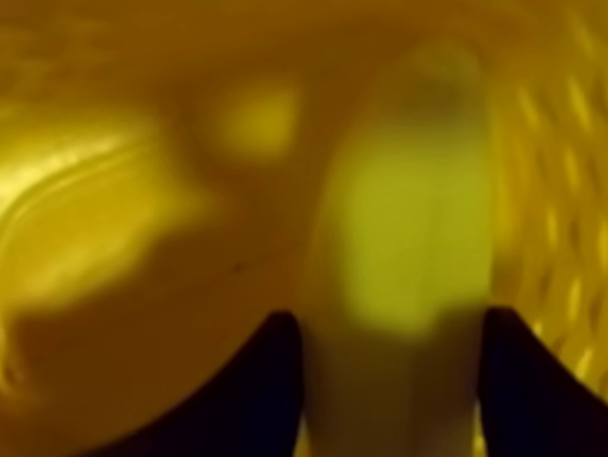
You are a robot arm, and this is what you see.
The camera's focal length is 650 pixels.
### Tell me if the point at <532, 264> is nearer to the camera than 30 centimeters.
yes

